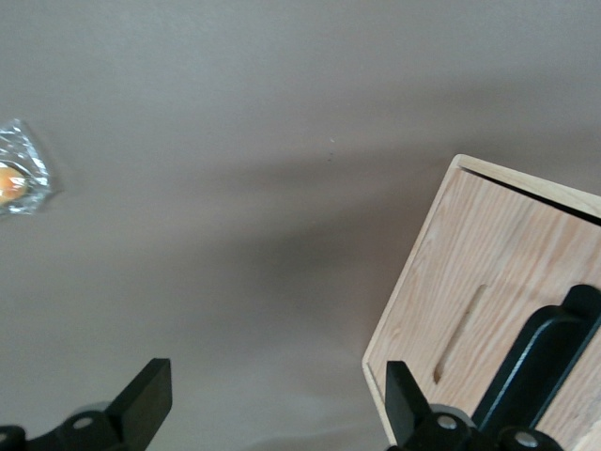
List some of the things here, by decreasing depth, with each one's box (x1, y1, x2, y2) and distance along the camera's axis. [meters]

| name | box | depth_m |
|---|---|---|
| plastic wrapped snack | [0, 119, 53, 217] | 0.382 |
| wooden box | [362, 155, 601, 451] | 0.346 |

